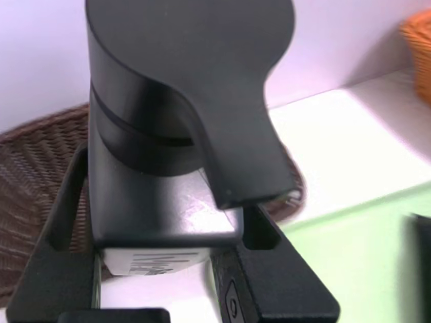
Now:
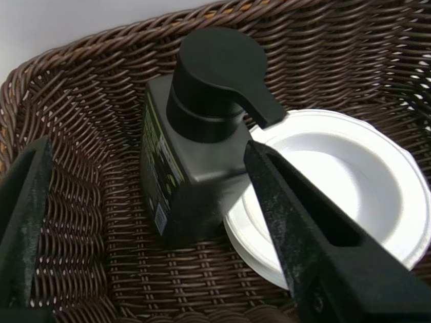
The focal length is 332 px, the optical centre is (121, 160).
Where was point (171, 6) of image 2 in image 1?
[66, 106]
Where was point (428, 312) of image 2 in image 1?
on the gripper
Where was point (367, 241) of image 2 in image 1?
on the gripper
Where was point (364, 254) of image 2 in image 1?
on the gripper
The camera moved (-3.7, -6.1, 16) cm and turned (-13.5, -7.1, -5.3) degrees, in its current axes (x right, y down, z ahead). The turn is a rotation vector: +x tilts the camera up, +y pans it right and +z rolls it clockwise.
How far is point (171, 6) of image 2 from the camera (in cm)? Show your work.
In image 1: (66, 106)
Lens distortion: small
With the camera's turn undone = (66, 106) rotated by (13.5, 7.1, 5.3) degrees = (115, 19)
Shift in x = 115 - 171 = -56 px
Pixels from centre = 115 - 121 = -6 px
Depth = (focal length * move right - pixels from centre * move ahead) / shift = (332 * (-3.7) - (-6) * 16) / (-56) = (-1228.4 - (-96)) / (-56) = -1132.4 / (-56) = 20.2 cm
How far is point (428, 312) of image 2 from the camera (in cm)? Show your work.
In image 1: it moves with the camera, so can't triangulate
Depth by eye: about 6.1 cm
